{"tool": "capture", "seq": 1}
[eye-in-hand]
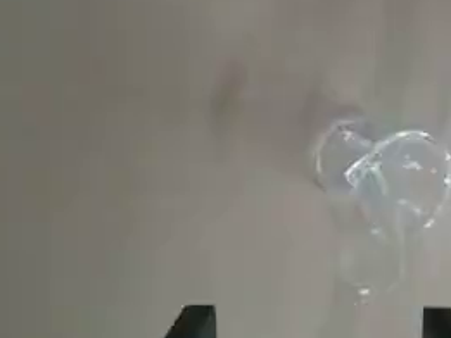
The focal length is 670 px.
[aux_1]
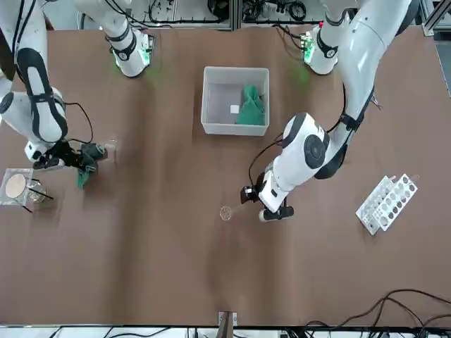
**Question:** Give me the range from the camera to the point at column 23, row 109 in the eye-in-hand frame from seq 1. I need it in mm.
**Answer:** Estimated at 297 mm.

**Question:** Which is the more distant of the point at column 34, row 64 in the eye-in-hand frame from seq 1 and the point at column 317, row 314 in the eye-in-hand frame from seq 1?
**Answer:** That would be the point at column 317, row 314 in the eye-in-hand frame from seq 1.

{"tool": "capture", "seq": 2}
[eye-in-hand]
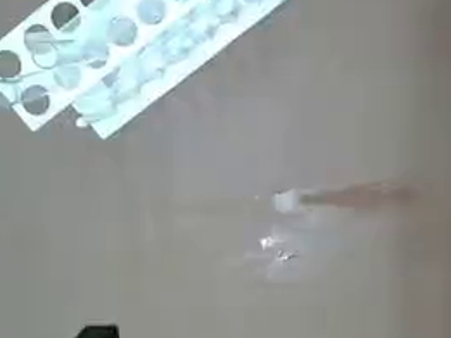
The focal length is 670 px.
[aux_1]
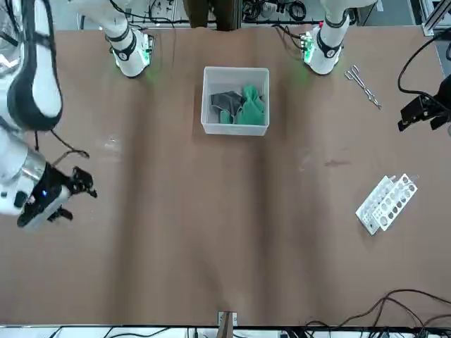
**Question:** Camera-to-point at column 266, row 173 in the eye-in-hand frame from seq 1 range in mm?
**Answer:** The point at column 266, row 173 in the eye-in-hand frame from seq 1 sits about 331 mm away.

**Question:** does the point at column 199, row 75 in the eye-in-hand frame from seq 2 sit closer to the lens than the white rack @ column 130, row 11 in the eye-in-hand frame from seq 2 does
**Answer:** no

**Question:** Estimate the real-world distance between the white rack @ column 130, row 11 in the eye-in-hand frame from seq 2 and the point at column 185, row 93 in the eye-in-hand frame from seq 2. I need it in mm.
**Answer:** Estimated: 122 mm.

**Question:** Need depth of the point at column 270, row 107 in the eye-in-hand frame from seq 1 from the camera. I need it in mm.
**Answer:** Somewhere near 323 mm.

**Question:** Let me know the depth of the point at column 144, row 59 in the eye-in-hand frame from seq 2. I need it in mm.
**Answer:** Its depth is about 611 mm.

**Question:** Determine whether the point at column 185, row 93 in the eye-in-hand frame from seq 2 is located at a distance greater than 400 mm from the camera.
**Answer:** yes

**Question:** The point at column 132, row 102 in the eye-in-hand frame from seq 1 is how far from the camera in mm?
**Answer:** Maybe 307 mm.

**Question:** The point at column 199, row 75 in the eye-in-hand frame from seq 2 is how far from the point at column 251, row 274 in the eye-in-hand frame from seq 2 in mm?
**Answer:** Just about 196 mm.

